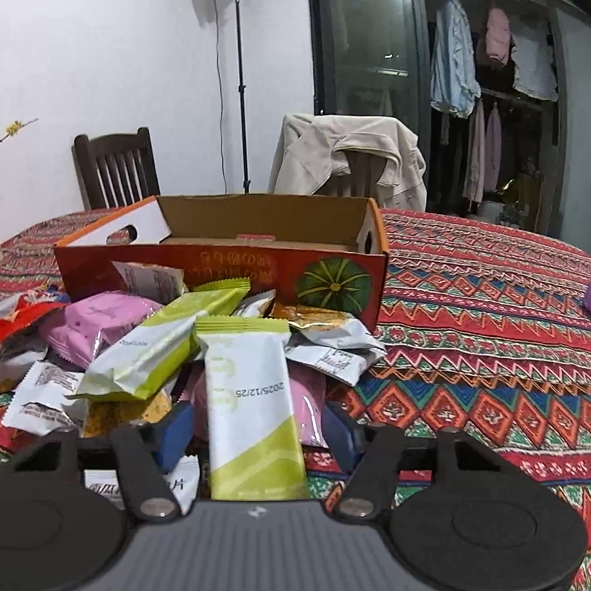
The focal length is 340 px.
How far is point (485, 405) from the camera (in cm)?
19.2
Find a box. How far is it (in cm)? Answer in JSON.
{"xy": [274, 253], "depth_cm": 25.0}
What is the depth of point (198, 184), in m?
1.573
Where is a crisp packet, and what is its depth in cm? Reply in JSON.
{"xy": [256, 456], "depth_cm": 14.3}
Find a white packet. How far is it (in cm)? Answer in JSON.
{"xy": [39, 409], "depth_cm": 16.7}
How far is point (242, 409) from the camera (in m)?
0.159
